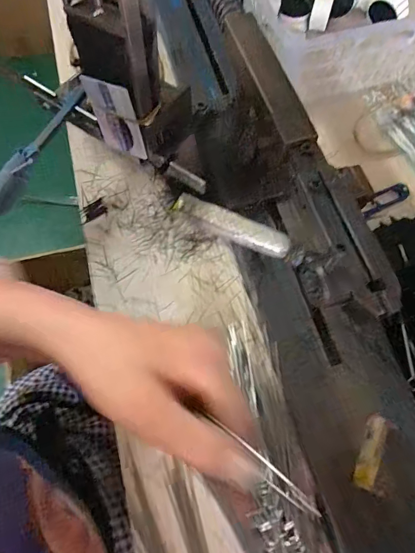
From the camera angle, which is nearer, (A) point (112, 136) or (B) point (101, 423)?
(A) point (112, 136)

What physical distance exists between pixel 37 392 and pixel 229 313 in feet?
0.753

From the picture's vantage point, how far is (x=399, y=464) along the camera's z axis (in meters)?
0.350

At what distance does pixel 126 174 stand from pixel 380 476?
0.398 meters

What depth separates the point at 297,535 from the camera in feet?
1.120

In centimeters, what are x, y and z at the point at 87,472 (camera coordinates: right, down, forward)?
(-11.5, 18.1, 39.4)

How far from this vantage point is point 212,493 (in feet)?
1.210

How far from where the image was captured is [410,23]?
1.439 feet

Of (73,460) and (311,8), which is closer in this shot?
(73,460)

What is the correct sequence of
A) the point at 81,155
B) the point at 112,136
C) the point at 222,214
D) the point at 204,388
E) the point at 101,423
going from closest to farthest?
the point at 204,388, the point at 222,214, the point at 112,136, the point at 101,423, the point at 81,155

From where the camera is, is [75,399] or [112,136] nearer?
[112,136]

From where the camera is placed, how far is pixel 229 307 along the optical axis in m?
0.432

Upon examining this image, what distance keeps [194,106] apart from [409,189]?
0.897 ft

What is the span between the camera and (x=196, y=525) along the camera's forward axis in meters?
0.365

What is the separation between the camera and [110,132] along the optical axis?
1.279ft

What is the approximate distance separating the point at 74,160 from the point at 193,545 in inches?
16.51

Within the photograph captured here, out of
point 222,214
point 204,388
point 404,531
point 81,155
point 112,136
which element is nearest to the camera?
point 204,388

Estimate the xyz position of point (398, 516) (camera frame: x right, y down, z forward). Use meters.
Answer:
(0.148, 0.185, 0.345)

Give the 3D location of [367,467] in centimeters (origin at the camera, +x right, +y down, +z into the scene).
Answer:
(12.1, 14.2, 33.0)

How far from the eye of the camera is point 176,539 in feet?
1.188

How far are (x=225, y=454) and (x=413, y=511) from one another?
229mm

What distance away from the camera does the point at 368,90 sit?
527 millimetres

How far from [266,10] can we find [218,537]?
63.5 centimetres
